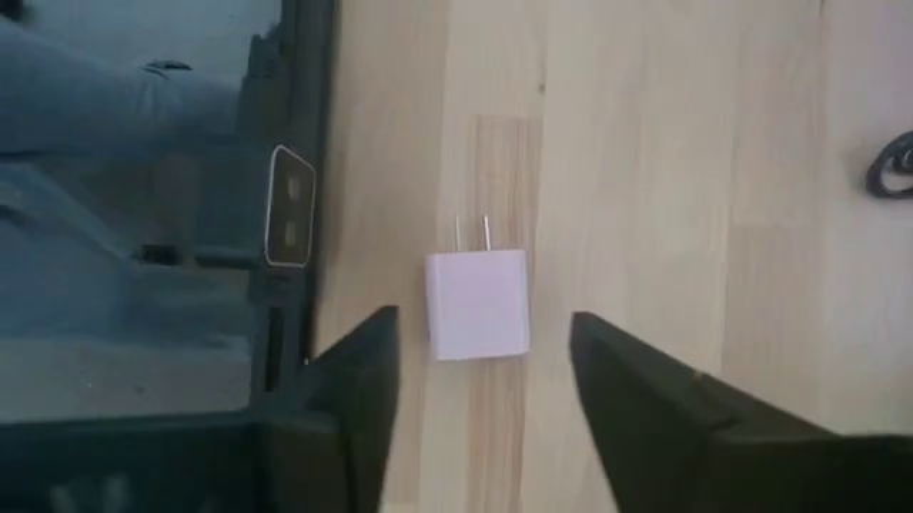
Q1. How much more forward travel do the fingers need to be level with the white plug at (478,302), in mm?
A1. Around 72 millimetres to go.

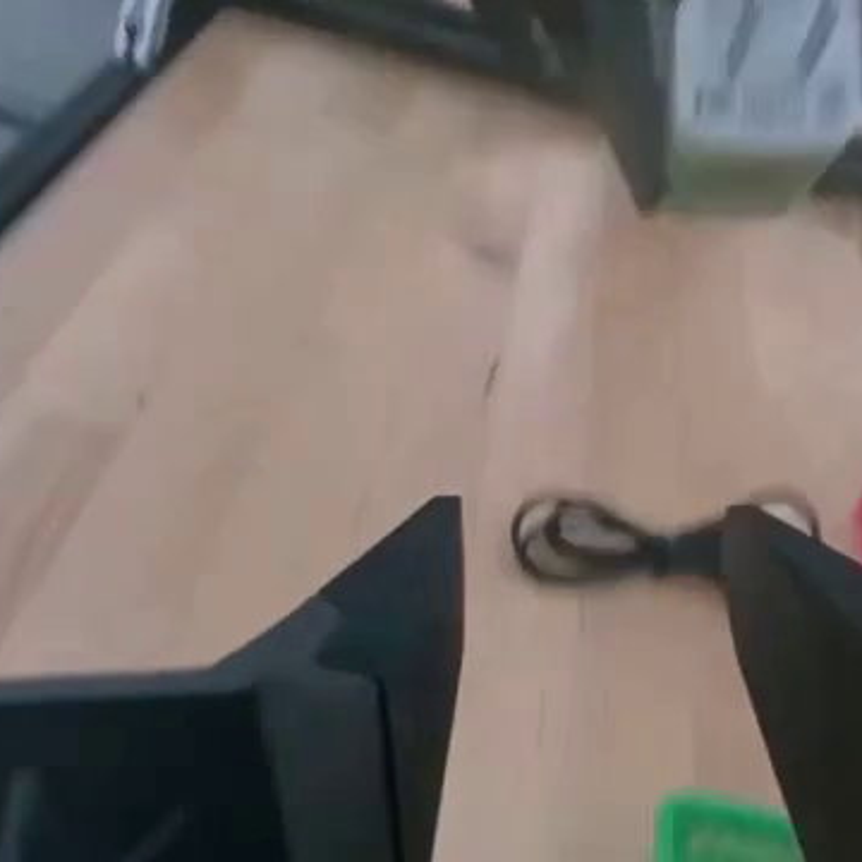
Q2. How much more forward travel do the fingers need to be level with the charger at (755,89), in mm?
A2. Around 57 millimetres to go.

